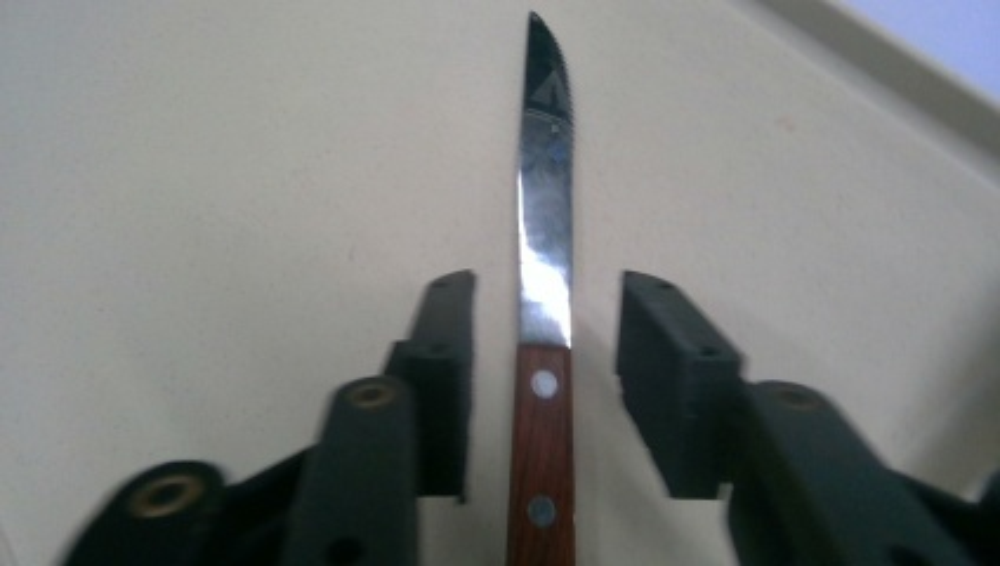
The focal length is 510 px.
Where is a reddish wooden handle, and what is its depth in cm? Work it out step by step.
Location: (538, 505)
Edges: (512, 455), (571, 455)
Apparent size = 571 - 512 = 59 px
Physical size ≈ 1.1 cm
Distance from the camera = focal length × physical size / apparent size = 510 × 1.1 / 59 = 9.5 cm
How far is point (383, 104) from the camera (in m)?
0.160
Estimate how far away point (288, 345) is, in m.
0.139
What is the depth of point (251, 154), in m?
0.159
